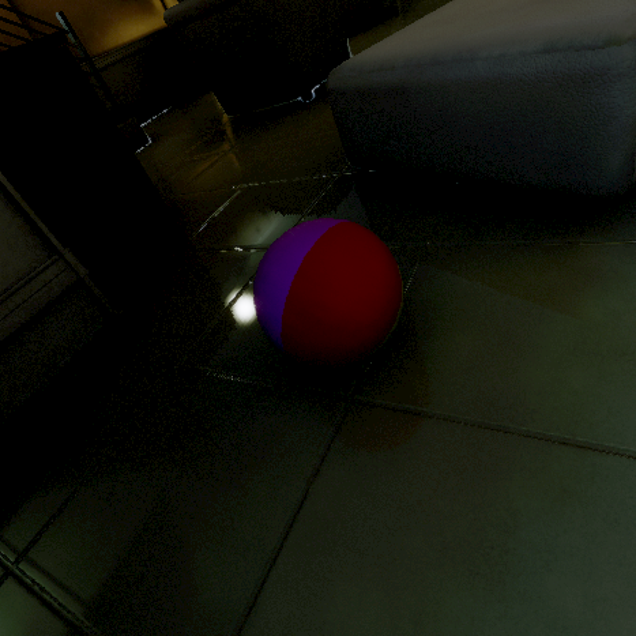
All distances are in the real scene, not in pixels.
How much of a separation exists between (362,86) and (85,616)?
1.38 metres

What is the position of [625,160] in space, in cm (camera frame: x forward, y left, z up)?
(87, -62, 32)

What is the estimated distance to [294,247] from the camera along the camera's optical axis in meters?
0.76

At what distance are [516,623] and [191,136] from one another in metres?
3.43

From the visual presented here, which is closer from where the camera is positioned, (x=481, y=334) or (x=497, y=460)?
(x=497, y=460)

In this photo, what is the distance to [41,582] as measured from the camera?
0.80 metres

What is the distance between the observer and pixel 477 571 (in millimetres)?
574

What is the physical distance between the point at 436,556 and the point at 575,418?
11.6 inches

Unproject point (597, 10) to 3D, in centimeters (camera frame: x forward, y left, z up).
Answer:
(86, -57, 63)

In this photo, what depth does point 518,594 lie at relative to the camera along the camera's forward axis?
1.78 feet

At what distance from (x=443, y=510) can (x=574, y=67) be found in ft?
2.72

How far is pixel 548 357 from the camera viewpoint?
0.76 metres

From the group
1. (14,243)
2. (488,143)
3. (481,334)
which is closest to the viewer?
(481,334)

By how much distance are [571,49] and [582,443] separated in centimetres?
72

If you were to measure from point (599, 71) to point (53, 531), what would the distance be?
1.35 m

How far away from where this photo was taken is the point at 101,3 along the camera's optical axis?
4179 mm

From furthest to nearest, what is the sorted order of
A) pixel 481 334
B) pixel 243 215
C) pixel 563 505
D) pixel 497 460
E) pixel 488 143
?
1. pixel 243 215
2. pixel 488 143
3. pixel 481 334
4. pixel 497 460
5. pixel 563 505

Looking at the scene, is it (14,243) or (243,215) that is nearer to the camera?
(14,243)

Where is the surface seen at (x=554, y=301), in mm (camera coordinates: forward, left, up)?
(850, -464, 34)

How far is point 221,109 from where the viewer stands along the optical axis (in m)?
3.66

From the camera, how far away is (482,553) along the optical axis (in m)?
0.59

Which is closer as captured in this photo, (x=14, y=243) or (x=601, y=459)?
(x=601, y=459)

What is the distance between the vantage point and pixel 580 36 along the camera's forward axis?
0.80 metres
